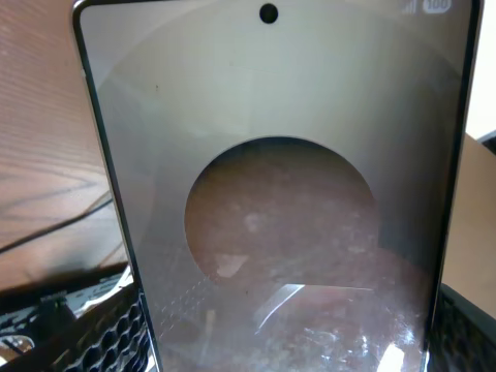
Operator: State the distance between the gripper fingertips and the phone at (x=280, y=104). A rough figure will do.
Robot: 2 inches in a straight line.
